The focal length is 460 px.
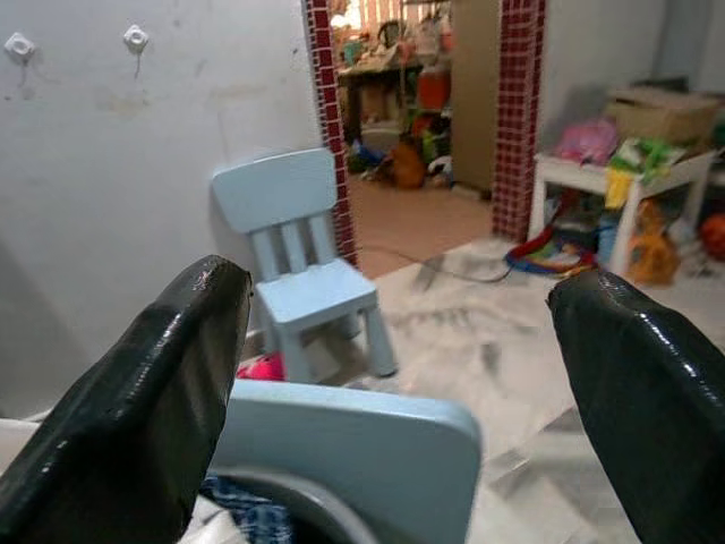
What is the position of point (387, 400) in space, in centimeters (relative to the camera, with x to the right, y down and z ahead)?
(2.2, 10.7, 37.6)

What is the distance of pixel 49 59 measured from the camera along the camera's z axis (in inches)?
40.40

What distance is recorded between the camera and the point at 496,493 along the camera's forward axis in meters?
0.982

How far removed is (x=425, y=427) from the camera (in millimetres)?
355

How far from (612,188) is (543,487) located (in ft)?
3.569

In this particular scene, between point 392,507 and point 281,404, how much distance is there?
0.430ft

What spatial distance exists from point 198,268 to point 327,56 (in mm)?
1368

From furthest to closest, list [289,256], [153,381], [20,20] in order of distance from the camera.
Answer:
[289,256], [20,20], [153,381]

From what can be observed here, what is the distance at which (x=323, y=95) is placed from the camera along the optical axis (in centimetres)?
134.1

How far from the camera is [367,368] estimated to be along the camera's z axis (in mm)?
1374

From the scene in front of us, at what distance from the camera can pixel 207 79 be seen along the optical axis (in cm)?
119.5

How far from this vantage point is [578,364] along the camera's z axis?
9.1cm

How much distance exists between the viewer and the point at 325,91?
1341 mm

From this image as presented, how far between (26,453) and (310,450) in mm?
350

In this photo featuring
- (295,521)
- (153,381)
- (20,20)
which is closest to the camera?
(153,381)

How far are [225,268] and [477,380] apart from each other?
128.6 centimetres

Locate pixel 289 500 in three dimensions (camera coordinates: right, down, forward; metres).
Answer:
(-0.058, 0.186, 0.370)

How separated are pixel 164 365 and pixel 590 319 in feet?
0.238

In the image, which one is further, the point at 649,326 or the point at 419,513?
the point at 419,513

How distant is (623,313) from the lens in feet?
0.253

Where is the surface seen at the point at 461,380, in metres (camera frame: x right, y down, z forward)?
(0.281, 0.311, 1.292)

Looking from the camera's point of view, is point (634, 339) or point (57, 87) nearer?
point (634, 339)

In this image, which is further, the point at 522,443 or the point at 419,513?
the point at 522,443
